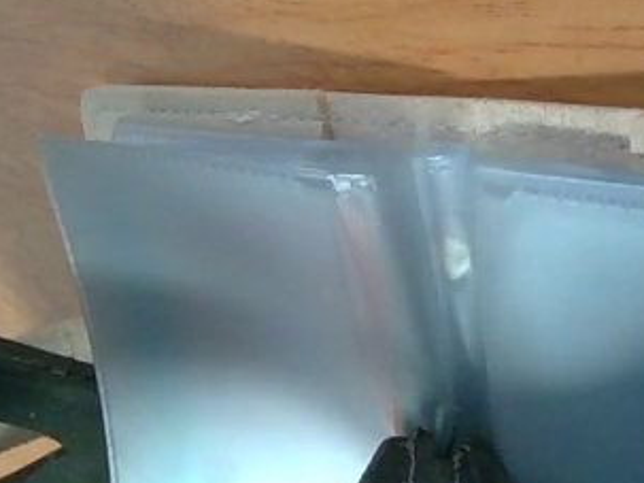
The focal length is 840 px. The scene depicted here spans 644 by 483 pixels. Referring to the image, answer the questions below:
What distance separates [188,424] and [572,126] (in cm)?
7.7

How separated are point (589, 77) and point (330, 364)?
0.05 meters

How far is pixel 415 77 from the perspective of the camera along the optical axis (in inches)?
3.47

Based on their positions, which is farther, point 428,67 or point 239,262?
point 239,262

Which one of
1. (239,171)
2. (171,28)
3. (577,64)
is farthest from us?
(171,28)

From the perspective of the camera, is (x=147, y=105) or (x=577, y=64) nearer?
(x=577, y=64)

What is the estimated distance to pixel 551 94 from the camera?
0.07 meters

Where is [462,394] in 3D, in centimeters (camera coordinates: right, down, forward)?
(1.5, 1.6, 8.8)

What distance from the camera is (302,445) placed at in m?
0.11

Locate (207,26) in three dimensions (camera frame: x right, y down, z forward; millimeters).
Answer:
(-16, -30, 116)

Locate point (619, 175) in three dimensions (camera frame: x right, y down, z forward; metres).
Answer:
(0.026, -0.006, 0.069)

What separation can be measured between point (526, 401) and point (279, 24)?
0.05 m

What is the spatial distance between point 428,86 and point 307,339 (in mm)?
34

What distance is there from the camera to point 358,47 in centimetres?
9.4

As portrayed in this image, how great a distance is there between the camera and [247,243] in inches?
4.14

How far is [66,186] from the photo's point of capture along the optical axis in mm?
133

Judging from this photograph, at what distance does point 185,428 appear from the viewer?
0.13 metres

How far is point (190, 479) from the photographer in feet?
0.43

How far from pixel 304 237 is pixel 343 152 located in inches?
0.43

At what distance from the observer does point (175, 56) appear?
12.4 centimetres

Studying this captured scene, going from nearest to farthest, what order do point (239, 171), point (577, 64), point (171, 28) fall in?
1. point (577, 64)
2. point (239, 171)
3. point (171, 28)

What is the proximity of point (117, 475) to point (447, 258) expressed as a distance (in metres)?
0.09
